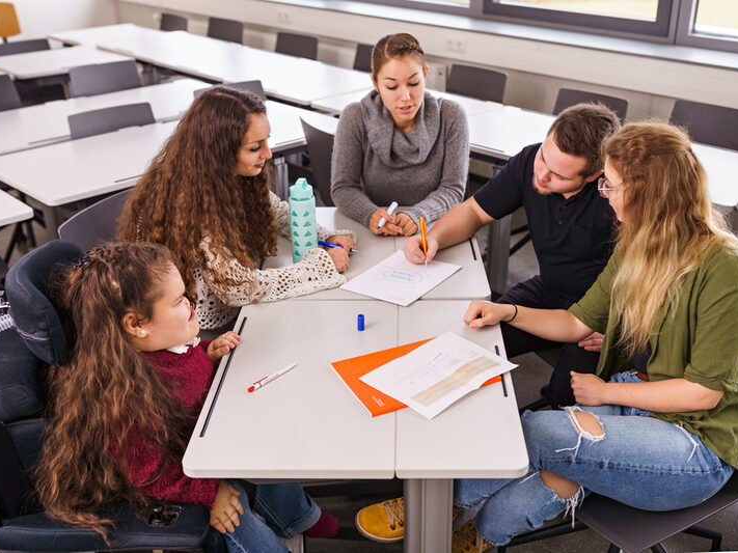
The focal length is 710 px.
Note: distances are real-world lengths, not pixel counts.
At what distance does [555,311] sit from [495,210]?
0.48 metres

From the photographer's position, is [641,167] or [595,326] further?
[595,326]

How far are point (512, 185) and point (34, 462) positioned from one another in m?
1.54

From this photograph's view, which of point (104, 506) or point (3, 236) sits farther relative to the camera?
point (3, 236)

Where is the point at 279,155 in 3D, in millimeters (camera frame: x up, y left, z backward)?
(575, 422, -3363)

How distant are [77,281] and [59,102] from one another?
2966mm

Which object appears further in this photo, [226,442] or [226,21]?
[226,21]

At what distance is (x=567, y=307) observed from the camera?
89.4 inches

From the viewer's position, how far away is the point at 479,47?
4.65 metres

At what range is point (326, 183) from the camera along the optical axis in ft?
9.77

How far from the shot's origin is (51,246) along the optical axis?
166 centimetres

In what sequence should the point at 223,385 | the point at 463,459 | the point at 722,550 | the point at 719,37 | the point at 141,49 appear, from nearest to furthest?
the point at 463,459 < the point at 223,385 < the point at 722,550 < the point at 719,37 < the point at 141,49

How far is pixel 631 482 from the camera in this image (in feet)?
5.16

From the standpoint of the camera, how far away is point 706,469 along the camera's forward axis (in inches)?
61.6

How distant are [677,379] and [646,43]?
10.5 feet

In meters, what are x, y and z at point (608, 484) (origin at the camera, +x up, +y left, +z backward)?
(-0.46, -0.54, -1.59)

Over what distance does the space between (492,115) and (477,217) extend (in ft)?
5.02

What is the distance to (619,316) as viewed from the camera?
5.78ft

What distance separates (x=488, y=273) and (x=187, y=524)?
6.89ft

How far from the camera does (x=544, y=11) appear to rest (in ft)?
15.4

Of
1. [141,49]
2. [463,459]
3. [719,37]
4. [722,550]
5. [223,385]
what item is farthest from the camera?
[141,49]

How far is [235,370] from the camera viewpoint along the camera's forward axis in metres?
1.71

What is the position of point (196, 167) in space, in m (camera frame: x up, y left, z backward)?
(0.30, 0.48, -1.97)
